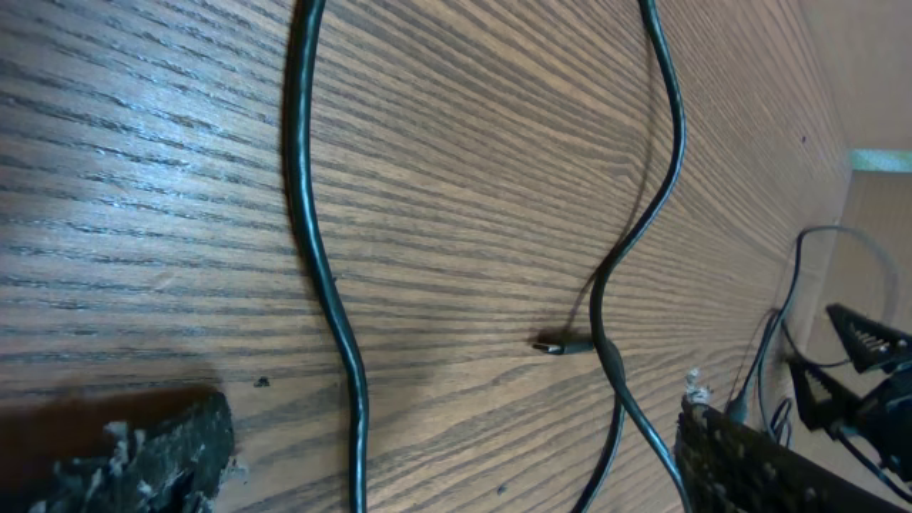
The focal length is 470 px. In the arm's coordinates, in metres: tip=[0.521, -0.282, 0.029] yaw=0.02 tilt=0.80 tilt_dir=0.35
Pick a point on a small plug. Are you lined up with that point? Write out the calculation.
Small plug: at (559, 342)
Spot straight below the gripper: (367, 370)
Offset right in the image: about 0.091 m
Offset up in the image: about -0.019 m (measured parallel to the ground, though from here the point appears above the landing spot)
Image right, in the arm's axes = (cos(yaw), sin(yaw)) = (cos(0.02), sin(0.02)) = (1.000, 0.020)
Image up, in the arm's axes = (-sin(yaw), cos(yaw)) = (-0.020, 1.000)
Move = offset right * image right + offset up * image up = 0.091 * (1.000, 0.020) + (-0.019) * (-0.020, 1.000) = (0.091, -0.017) m
Goal = tip + move = (0.521, -0.282) + (0.091, -0.017) = (0.612, -0.299) m
Distance to move = sqrt(0.091^2 + (-0.017)^2) = 0.093 m
Lined up (within 0.02 m)? 0.093 >= 0.02, so no
